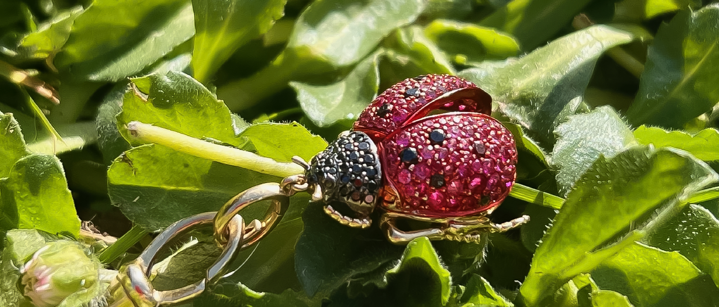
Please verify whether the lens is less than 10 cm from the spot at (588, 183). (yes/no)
Yes.

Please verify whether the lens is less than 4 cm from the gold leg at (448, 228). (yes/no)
No.

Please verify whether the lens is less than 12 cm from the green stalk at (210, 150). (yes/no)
Yes.

